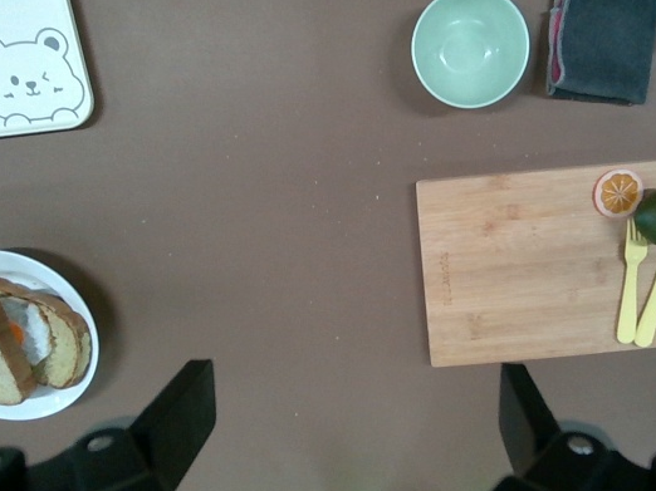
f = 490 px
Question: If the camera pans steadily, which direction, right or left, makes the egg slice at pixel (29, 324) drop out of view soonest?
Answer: right

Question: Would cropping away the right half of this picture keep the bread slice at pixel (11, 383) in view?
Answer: yes

